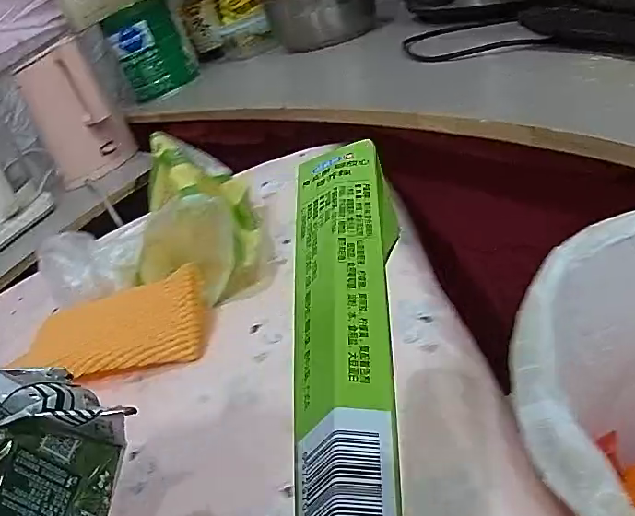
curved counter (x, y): [524, 99]
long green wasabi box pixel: [345, 357]
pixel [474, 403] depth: 9.5 inches
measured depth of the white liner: 9.5 inches
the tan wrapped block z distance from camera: not in the image
